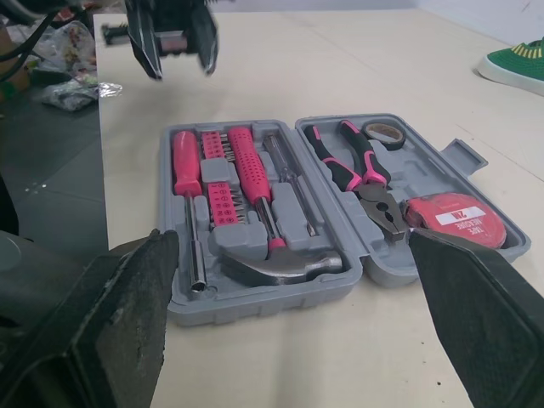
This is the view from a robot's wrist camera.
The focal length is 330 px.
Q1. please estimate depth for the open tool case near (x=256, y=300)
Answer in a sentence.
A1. The z-distance from the camera to the open tool case near (x=256, y=300) is 18cm.

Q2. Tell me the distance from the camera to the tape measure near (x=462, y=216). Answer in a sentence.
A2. In camera coordinates, the tape measure near (x=462, y=216) has a depth of 24cm.

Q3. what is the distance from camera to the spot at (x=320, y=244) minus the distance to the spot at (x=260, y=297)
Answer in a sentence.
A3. From the camera, the spot at (x=320, y=244) is more distant than the spot at (x=260, y=297) by 4cm.

